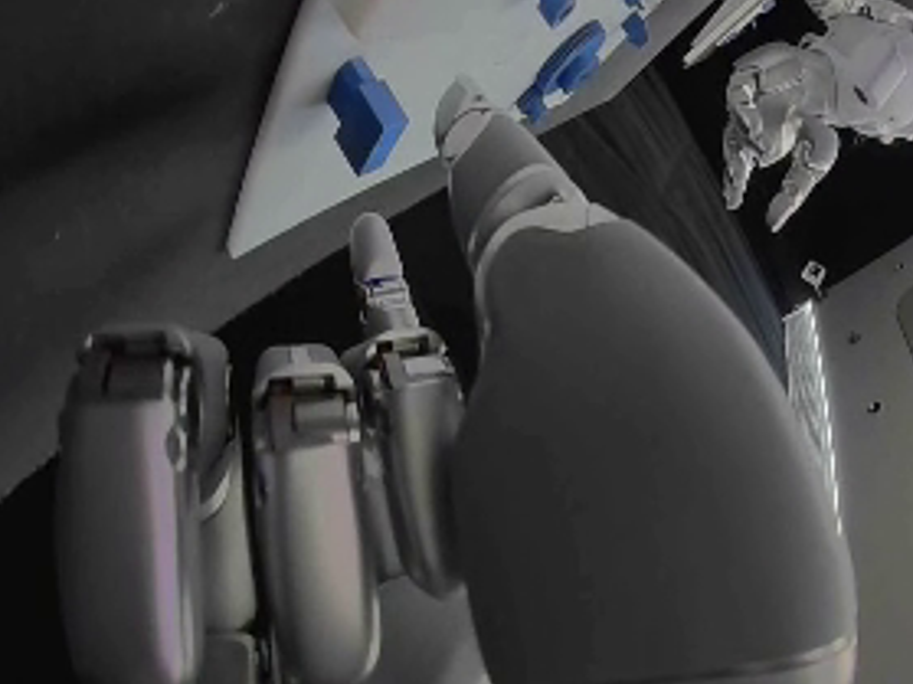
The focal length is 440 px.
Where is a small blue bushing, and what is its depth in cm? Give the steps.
Location: (374, 122)
Edge pixels: (337, 130), (394, 97)
Size in pixels = √((394 - 337)² + (130 - 97)²) = 66 px
Real size ≈ 2.0 cm
Depth = focal length · real size / size in pixels = 440 · 2.0 / 66 = 13.3 cm
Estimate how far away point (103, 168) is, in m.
0.089
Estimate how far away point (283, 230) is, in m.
0.198
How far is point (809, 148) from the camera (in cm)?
32.0
